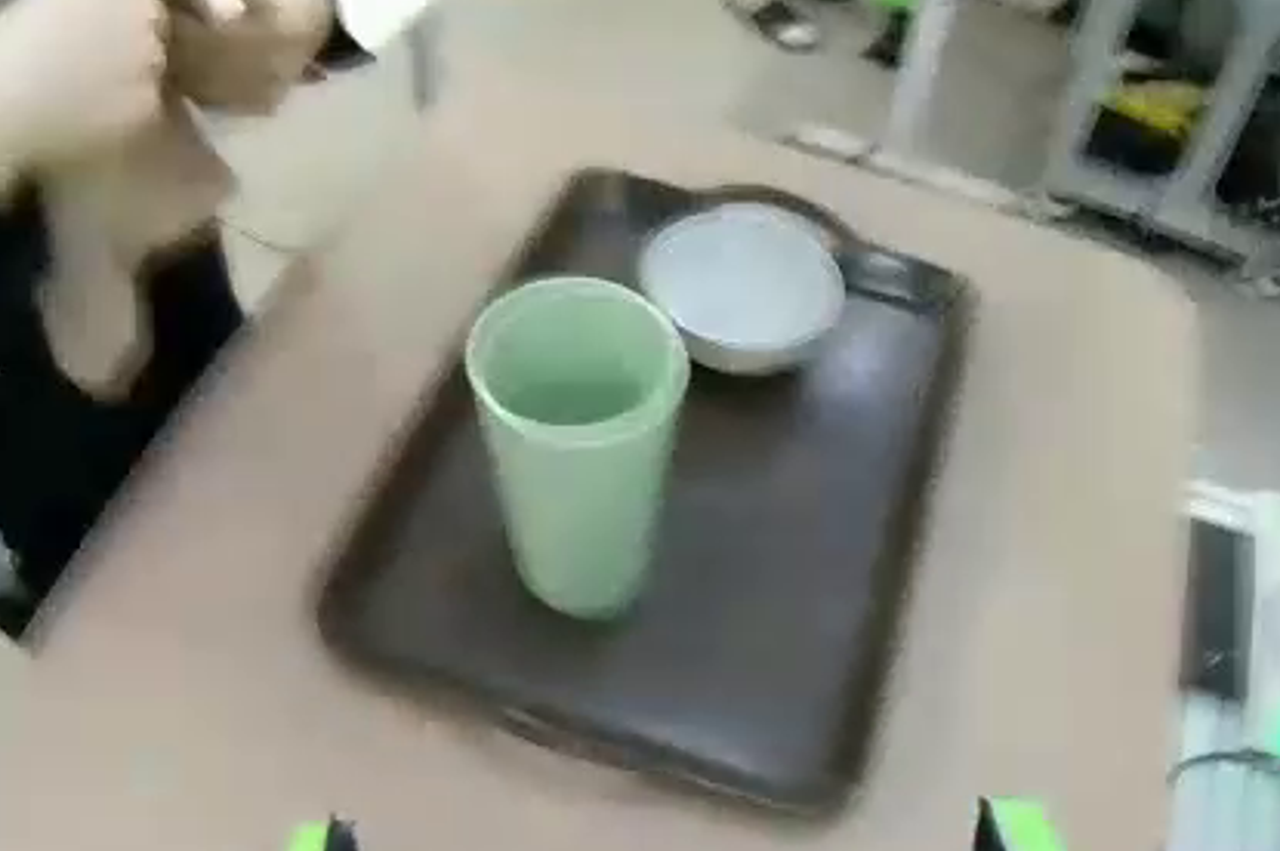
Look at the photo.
the sage green cup width (real) = 7 cm
camera range to the sage green cup = 50 cm
